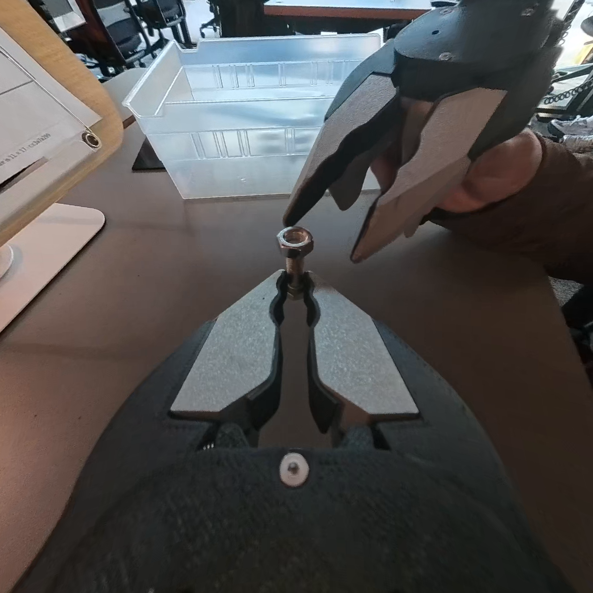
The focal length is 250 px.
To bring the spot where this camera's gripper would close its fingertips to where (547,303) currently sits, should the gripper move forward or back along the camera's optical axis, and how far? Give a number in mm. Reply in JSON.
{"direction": "forward", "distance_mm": 65}

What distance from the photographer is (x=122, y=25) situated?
1867 millimetres

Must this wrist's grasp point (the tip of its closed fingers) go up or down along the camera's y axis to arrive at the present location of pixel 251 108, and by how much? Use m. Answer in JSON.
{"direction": "up", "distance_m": 0.153}

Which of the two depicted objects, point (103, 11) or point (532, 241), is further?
point (103, 11)

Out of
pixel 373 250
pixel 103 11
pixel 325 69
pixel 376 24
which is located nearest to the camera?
pixel 373 250

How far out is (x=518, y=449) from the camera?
0.157m

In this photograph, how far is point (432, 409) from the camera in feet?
0.213

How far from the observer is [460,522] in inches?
1.70

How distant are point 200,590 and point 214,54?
48.5 cm

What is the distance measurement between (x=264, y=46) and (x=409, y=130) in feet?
1.042

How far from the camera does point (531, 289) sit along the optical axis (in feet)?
0.741

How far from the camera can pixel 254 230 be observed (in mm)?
274

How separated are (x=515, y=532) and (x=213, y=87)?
1.629 ft

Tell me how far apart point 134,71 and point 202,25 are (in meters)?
4.407

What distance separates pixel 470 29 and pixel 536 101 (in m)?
0.060

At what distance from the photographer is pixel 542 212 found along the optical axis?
0.210 metres

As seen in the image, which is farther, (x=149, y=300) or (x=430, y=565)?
(x=149, y=300)

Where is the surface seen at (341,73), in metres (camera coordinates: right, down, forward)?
(0.065, -0.325, 0.362)

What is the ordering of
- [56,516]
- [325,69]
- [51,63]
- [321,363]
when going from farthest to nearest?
[325,69] > [51,63] > [56,516] > [321,363]

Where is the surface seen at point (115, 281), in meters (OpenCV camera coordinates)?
(-0.172, -0.014, 0.236)

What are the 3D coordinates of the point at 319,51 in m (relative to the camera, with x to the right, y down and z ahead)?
(0.032, -0.339, 0.343)

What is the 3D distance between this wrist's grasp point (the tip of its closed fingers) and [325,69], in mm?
376

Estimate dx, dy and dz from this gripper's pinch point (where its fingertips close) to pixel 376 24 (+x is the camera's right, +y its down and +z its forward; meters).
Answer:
(0.380, -1.284, 1.036)

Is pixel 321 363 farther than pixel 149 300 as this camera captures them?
No

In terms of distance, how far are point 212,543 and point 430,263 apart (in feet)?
0.858

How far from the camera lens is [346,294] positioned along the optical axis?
0.741ft

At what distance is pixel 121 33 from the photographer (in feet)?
6.112
